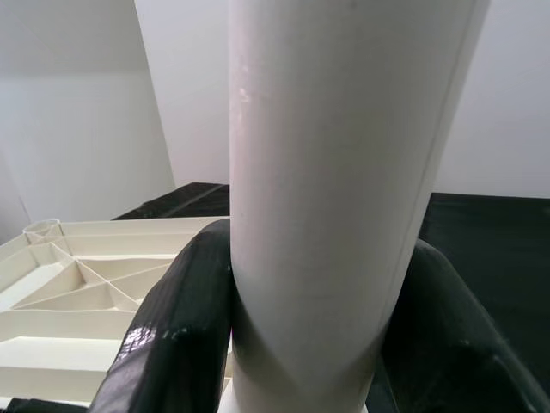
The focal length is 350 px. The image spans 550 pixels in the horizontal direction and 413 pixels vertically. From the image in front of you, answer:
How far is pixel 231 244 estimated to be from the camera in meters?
0.066

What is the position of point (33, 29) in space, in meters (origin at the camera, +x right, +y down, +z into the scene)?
(-0.588, -0.419, 0.841)

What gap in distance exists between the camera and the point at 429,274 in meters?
0.064

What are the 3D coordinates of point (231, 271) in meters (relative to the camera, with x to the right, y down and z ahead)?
(-0.008, 0.014, 0.068)

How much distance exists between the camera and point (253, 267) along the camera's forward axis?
0.061 metres

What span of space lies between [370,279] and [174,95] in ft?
2.804

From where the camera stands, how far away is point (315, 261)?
0.055 m

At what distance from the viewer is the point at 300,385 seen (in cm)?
6.7

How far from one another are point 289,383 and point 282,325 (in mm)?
15

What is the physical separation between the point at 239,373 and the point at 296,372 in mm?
15

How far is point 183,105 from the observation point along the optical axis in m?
0.829

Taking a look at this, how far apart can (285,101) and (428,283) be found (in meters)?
0.041

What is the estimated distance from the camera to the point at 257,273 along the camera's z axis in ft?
0.198

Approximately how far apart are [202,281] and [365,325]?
0.100 feet

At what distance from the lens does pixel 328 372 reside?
6.5 centimetres

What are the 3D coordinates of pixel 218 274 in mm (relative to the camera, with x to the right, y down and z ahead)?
(-10, 13, 63)

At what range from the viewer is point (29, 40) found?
0.848 m
